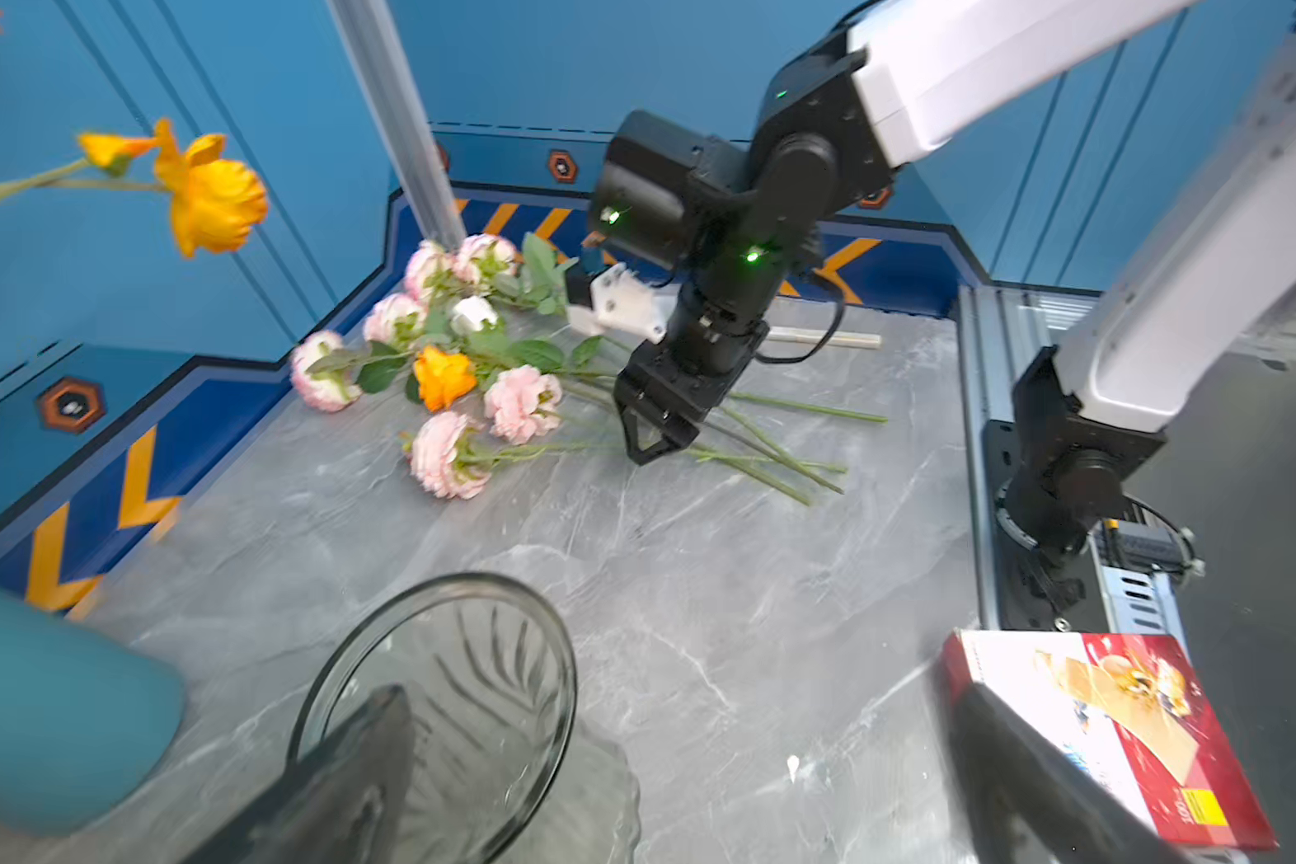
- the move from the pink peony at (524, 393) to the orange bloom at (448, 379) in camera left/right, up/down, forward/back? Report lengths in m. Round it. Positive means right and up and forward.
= (-0.09, +0.01, +0.04)
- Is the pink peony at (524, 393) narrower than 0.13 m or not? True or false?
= true
